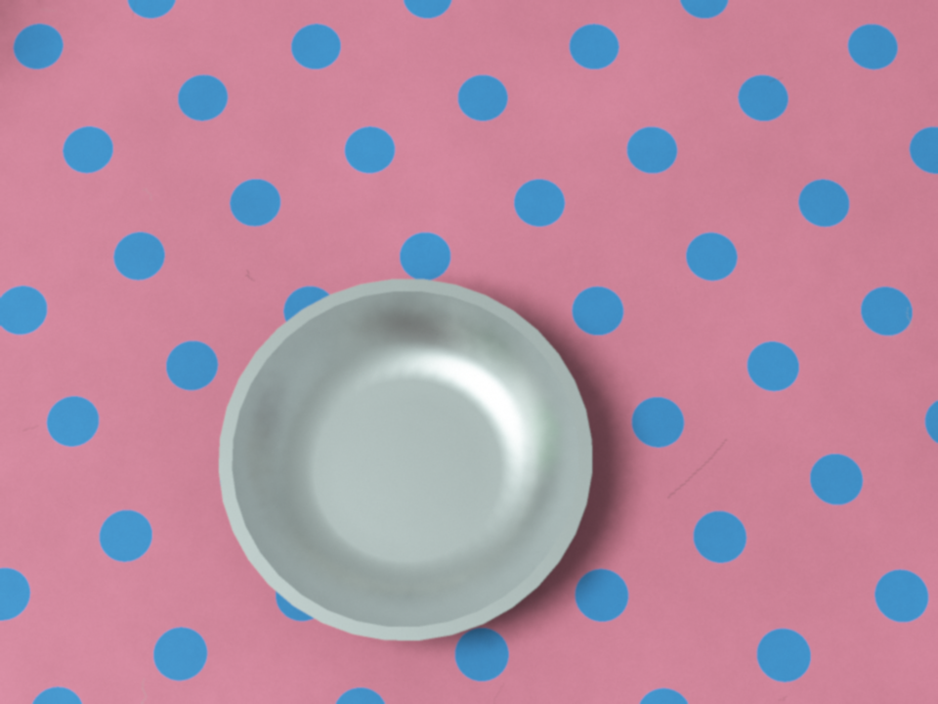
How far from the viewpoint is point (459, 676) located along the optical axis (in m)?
0.530

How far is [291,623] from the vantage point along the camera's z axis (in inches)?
21.00

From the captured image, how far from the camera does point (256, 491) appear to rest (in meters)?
0.532

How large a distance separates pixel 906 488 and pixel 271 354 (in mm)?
149

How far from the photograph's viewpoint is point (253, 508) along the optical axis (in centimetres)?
52.9

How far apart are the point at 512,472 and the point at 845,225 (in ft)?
0.332

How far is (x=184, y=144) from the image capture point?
0.569 metres

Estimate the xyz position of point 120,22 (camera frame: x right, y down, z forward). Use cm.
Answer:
(-8.6, -8.1, 57.9)

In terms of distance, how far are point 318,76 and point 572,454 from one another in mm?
117

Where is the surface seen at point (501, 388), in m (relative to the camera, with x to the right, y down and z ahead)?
(0.008, 0.008, 0.543)

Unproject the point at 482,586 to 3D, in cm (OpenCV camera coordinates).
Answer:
(0.3, 5.2, 52.6)

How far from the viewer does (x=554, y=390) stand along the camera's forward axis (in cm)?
53.5

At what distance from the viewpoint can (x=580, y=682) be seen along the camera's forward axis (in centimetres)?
52.9

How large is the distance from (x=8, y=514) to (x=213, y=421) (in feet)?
0.169

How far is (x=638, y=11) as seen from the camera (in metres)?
0.578

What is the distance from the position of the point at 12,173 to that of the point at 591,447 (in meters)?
0.157

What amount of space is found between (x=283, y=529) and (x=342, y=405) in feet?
0.109

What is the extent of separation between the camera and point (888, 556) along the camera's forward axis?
0.537 m
